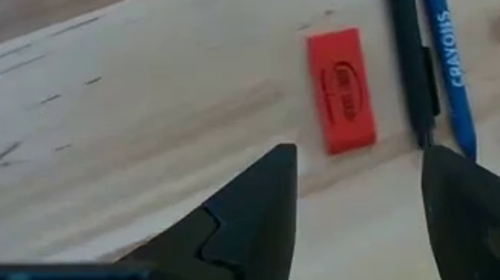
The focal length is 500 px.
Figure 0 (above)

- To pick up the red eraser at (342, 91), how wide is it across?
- roughly 22 mm
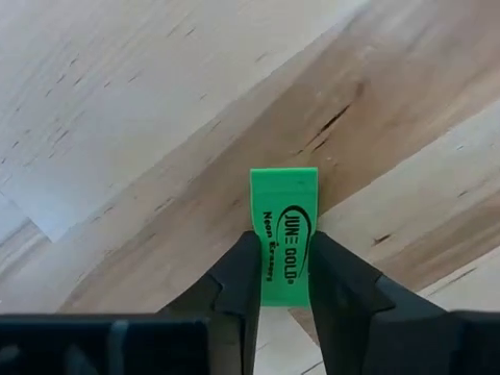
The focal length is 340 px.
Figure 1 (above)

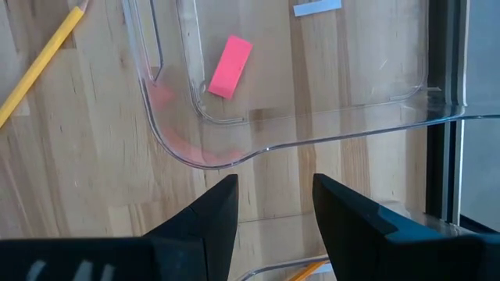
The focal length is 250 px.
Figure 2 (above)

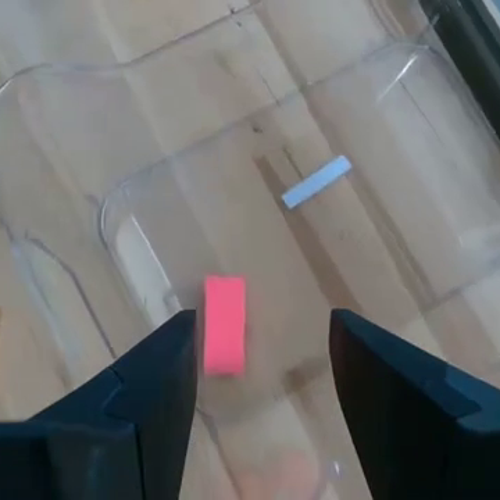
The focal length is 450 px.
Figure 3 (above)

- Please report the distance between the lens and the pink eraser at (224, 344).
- roughly 240 mm
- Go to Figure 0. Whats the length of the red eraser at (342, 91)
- roughly 48 mm
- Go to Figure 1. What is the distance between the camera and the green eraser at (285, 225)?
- roughly 97 mm
